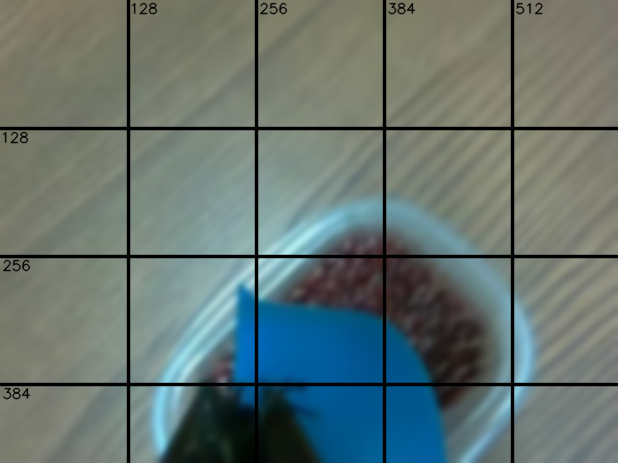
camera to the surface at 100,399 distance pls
12.7 in

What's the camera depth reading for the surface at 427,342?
11.0 in

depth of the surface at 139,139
13.8 in

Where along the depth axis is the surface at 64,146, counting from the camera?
13.8 in

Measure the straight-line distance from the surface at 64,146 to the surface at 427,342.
9.6 in

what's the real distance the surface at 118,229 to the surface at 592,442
11.0 in

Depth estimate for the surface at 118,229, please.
13.4 in

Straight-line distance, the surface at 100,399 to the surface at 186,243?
3.9 in

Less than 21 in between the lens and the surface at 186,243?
Yes

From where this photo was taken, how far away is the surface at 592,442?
12.2 in

